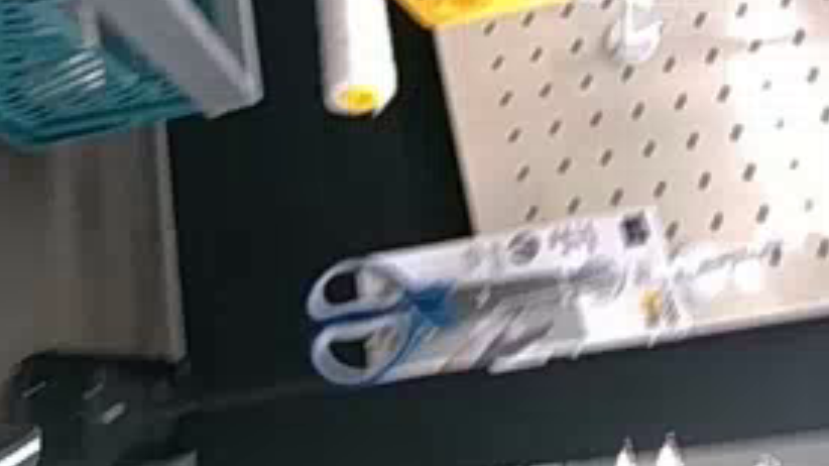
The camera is 10.3in above the table.
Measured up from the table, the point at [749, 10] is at 19.1in.
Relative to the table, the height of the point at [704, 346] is 16.4in.
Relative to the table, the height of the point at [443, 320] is 9.4in.
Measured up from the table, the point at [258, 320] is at 3.0in.
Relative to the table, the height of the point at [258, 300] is 3.0in.
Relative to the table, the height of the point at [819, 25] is 20.7in.
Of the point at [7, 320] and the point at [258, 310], the point at [7, 320] is lower.
